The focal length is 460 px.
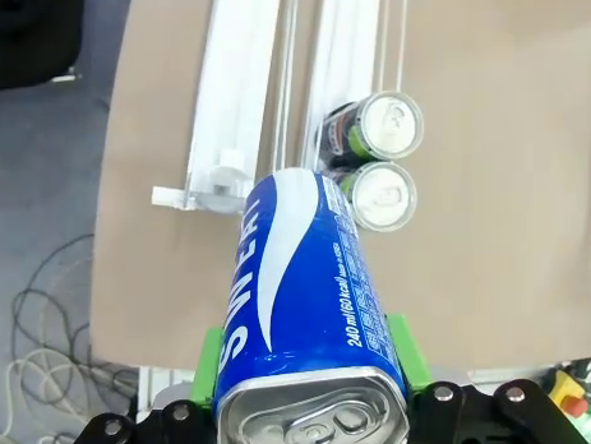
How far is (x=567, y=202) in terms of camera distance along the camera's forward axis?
575 mm

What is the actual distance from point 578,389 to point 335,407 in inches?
33.11

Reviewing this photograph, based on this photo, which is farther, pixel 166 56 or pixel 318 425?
pixel 166 56

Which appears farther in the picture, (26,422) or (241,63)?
(26,422)

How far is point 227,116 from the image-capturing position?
461 millimetres

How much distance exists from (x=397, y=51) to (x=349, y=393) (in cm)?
47.8

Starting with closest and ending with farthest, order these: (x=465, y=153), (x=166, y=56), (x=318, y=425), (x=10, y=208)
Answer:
(x=318, y=425) < (x=166, y=56) < (x=465, y=153) < (x=10, y=208)

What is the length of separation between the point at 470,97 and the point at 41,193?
4.060ft

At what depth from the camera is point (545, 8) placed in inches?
21.78

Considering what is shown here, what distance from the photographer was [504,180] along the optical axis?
547 mm

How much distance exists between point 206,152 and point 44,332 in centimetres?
115.2

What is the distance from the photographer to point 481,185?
539 mm

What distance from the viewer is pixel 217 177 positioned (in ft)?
1.50

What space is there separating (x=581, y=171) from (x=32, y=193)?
4.580 ft

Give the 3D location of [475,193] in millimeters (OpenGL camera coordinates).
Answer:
(221, 35, -537)

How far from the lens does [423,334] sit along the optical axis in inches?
20.90

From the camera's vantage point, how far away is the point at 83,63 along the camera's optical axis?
1.28 meters

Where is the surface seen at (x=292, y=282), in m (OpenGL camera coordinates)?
(-0.001, -0.017, -0.130)

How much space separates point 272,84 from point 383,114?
0.16 metres

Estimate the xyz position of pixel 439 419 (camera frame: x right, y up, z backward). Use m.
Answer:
(0.032, -0.044, -0.092)

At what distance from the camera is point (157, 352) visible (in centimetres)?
46.2

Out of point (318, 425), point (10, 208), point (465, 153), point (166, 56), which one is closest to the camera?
point (318, 425)

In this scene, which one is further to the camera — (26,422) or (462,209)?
(26,422)
